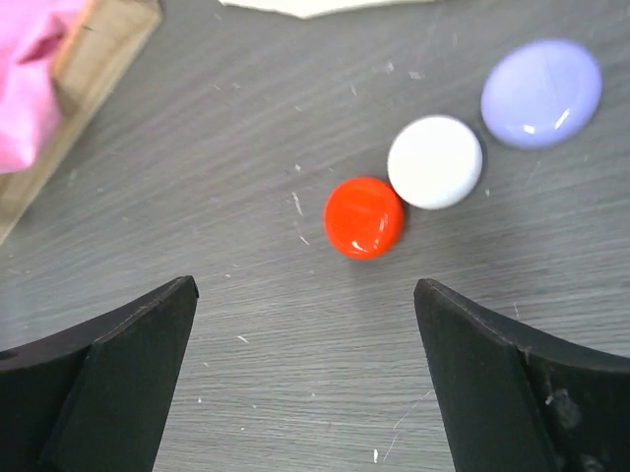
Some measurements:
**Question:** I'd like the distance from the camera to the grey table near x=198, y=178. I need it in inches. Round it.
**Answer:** approximately 13 in

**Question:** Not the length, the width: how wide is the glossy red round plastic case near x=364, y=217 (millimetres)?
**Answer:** approximately 48 mm

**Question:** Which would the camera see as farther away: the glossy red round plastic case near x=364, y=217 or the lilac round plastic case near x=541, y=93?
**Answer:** the glossy red round plastic case

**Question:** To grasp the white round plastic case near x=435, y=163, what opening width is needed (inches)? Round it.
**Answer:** approximately 2 in

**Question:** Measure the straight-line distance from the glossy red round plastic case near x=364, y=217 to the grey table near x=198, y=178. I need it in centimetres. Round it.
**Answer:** approximately 17 cm

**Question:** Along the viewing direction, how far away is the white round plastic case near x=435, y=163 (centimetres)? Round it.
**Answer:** approximately 20 cm

